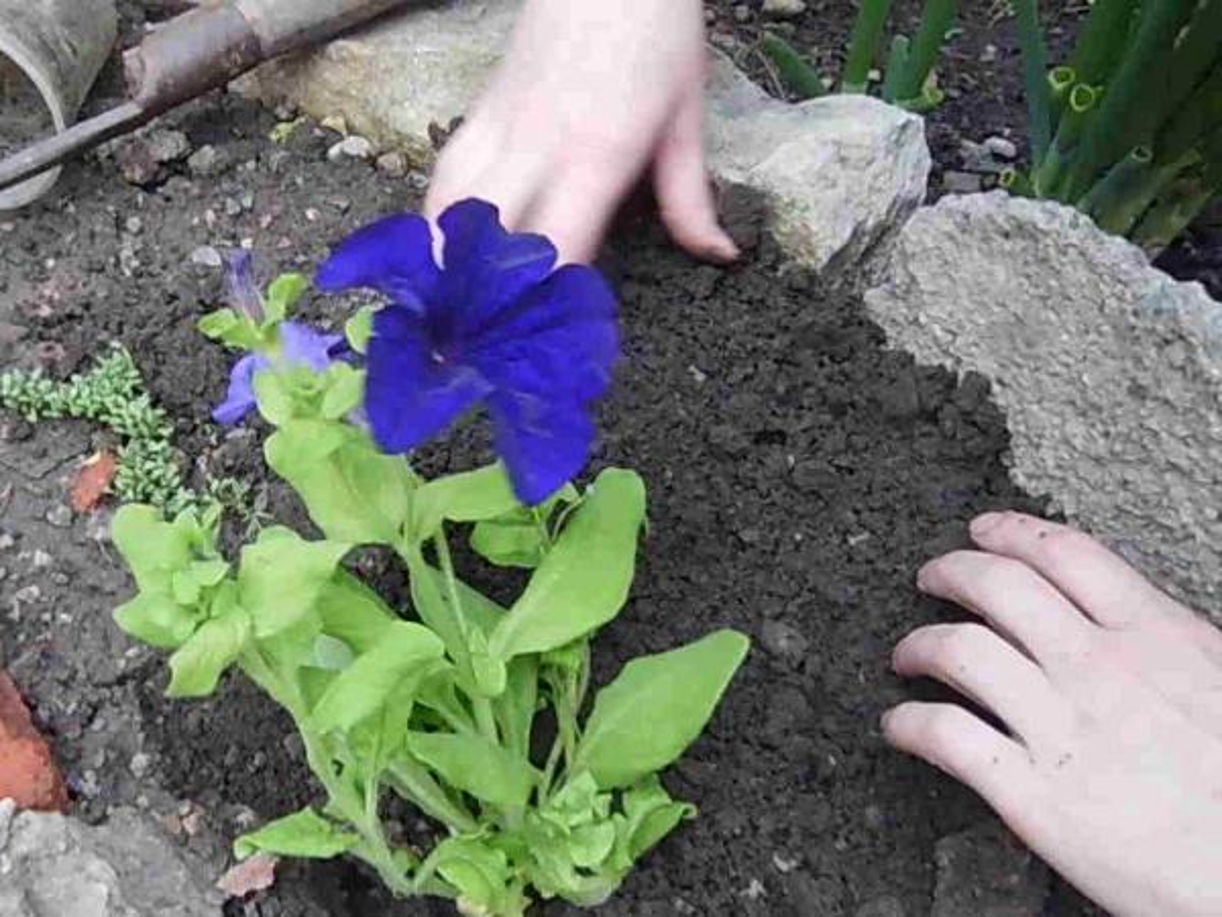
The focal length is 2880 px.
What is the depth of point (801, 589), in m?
0.91
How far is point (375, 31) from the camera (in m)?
1.06
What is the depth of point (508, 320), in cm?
74.0
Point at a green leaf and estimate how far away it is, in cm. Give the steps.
Location: (581, 571)
Edges: (512, 657), (642, 481)
Size in pixels = √((642 − 512)² + (657 − 481)²) = 219 px
True size ≈ 6.1 cm
Depth = focal length × true size ÷ size in pixels = 2880 × 6.1 ÷ 219 = 80.2 cm
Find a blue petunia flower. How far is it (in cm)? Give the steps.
Location: (483, 339)
Edges: (357, 233), (593, 437)
Size in pixels = √((593 − 357)² + (437 − 233)²) = 312 px
True size ≈ 7.9 cm
Depth = focal length × true size ÷ size in pixels = 2880 × 7.9 ÷ 312 = 72.9 cm
